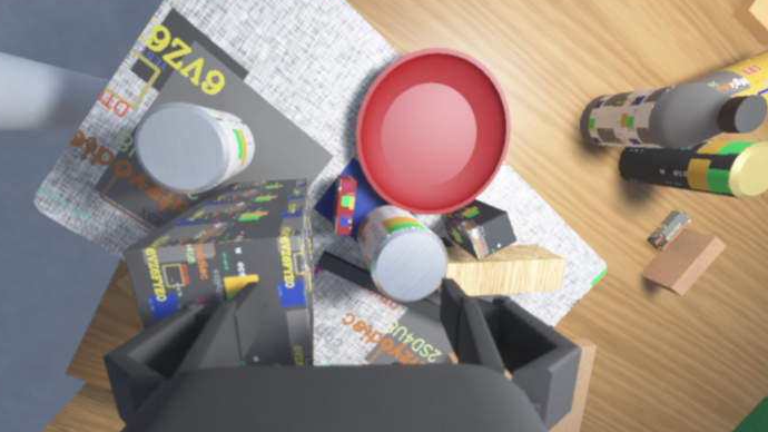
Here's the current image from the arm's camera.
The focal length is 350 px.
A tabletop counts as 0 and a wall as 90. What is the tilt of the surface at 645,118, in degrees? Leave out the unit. 90
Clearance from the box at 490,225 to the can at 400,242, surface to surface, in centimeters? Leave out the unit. 3.3
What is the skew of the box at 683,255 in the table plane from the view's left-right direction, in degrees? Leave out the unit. 55
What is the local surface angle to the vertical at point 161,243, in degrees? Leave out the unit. 1
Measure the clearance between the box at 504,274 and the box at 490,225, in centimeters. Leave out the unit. 1.0
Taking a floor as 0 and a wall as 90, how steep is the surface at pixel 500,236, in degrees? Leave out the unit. 0
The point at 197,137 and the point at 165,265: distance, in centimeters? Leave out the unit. 12.4
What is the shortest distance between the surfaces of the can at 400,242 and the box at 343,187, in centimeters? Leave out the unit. 1.4
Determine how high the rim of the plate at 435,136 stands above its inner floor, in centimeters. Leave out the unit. 2.1
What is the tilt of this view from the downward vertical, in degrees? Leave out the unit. 17
